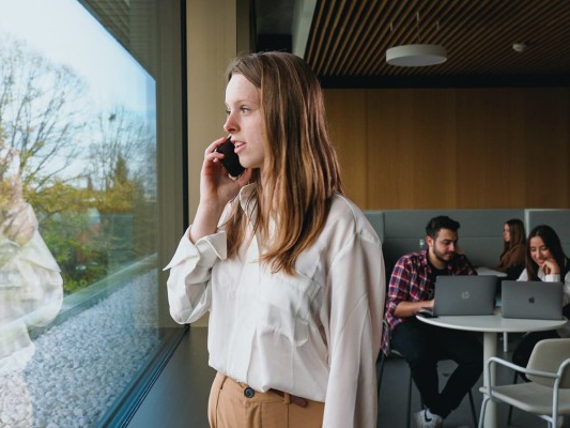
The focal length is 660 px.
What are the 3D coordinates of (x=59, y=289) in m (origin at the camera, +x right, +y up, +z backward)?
(-0.87, -0.29, -2.56)

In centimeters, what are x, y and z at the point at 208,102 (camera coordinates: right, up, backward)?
(-74, 108, -633)

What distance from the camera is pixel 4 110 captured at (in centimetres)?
207

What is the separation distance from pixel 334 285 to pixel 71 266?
180 centimetres

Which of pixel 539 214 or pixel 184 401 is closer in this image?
pixel 184 401

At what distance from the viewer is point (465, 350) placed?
13.9 feet

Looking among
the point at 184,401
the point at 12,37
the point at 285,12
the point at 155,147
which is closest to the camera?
the point at 12,37

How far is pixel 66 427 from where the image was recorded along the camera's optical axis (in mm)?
2789

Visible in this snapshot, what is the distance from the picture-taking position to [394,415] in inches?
180

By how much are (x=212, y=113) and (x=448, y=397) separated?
137 inches

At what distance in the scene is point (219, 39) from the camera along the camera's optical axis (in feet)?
20.8

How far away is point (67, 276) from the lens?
272 cm

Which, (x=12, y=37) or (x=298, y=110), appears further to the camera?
(x=12, y=37)

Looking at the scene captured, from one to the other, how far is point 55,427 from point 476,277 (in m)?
2.57

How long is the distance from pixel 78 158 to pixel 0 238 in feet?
3.44

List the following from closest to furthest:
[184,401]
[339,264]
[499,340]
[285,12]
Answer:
[339,264] < [184,401] < [499,340] < [285,12]

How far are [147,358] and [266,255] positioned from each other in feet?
12.2

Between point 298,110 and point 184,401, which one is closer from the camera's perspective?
point 298,110

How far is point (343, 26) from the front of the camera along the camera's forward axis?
25.4 feet

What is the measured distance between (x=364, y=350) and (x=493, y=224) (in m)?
7.36

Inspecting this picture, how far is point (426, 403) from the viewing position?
13.7ft

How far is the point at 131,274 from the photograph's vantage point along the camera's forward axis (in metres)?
4.25

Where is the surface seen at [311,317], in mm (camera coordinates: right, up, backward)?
(54, -206, -1310)
